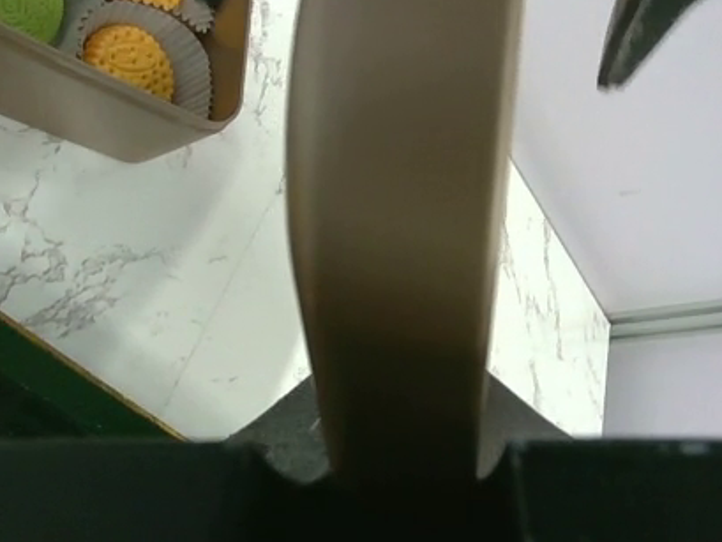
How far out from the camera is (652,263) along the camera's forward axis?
0.795 metres

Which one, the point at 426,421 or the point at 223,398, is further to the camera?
the point at 223,398

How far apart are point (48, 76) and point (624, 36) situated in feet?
0.730

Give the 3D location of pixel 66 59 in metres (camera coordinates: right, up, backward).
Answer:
(-0.104, 0.075, -0.246)

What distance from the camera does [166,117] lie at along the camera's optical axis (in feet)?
0.936

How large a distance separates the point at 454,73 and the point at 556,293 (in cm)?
70.3

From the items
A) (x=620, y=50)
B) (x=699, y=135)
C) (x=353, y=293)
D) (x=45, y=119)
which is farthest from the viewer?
(x=699, y=135)

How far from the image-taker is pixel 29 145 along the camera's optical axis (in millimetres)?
294

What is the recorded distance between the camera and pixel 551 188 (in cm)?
74.6

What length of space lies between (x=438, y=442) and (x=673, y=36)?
0.597 metres

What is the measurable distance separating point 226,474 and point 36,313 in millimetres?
282

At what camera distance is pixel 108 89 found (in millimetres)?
265

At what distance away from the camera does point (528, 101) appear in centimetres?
66.1

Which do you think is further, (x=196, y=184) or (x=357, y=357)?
(x=196, y=184)

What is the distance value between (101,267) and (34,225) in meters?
0.034

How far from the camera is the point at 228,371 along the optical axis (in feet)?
1.186

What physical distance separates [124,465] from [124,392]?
0.297 metres

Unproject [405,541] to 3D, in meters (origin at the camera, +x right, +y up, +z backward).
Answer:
(0.004, -0.026, -0.069)

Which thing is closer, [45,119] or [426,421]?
[426,421]

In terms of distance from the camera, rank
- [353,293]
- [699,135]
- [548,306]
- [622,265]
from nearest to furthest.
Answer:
[353,293]
[699,135]
[548,306]
[622,265]

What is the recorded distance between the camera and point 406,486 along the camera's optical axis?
6.7cm

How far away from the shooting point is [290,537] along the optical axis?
0.150 ft

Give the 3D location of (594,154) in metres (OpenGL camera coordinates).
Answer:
(0.240, 0.120, -0.690)
